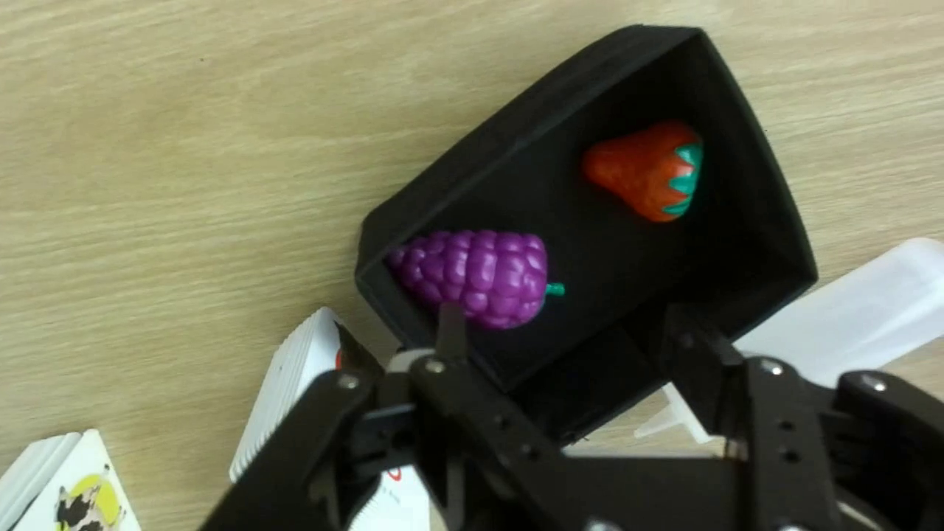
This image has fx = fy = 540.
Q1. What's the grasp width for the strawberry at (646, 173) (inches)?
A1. 1.6

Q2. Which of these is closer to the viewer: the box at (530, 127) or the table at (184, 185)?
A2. box

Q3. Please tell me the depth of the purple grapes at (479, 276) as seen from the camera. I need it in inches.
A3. 9.6

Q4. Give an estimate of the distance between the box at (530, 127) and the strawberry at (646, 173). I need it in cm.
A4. 6.1

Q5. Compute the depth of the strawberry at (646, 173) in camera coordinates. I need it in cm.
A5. 23.6

